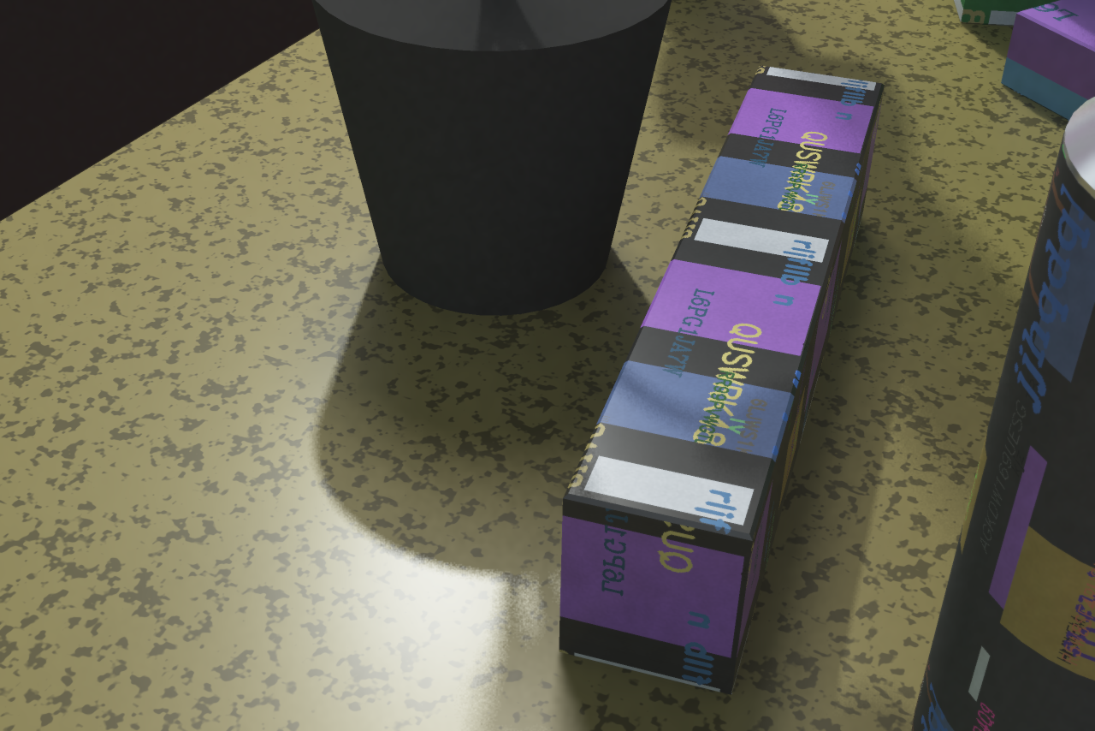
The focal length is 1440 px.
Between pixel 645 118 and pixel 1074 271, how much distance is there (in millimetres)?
294

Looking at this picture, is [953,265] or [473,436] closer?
[473,436]

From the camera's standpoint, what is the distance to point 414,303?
39.0cm

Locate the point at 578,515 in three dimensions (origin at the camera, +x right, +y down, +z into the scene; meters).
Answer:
(0.006, 0.028, 0.268)

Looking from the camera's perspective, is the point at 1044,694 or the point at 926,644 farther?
the point at 926,644

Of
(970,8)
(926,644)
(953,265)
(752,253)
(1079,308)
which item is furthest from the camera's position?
(970,8)

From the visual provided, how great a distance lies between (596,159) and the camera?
0.360 meters

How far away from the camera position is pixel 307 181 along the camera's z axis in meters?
0.441

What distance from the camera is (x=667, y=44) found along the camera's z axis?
0.521 m

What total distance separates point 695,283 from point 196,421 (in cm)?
12.5

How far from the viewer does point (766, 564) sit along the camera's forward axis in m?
0.309

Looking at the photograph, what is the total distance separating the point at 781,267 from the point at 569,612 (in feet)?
0.315

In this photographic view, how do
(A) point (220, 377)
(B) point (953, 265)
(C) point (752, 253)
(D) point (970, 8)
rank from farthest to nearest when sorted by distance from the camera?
1. (D) point (970, 8)
2. (B) point (953, 265)
3. (A) point (220, 377)
4. (C) point (752, 253)

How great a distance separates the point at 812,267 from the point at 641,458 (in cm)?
7.9

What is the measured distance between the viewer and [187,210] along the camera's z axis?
42.6 cm

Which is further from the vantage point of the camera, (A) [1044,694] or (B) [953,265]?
(B) [953,265]

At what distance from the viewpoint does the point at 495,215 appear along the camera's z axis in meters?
0.360

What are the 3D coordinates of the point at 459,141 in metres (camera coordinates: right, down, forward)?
(-0.021, -0.053, 0.344)

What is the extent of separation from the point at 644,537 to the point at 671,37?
302 mm

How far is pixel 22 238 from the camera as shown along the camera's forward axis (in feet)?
1.356

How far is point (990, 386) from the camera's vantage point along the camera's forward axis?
0.364 m

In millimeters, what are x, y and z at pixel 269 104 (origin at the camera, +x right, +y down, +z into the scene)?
(-93, -87, 480)

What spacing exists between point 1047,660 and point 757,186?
163mm
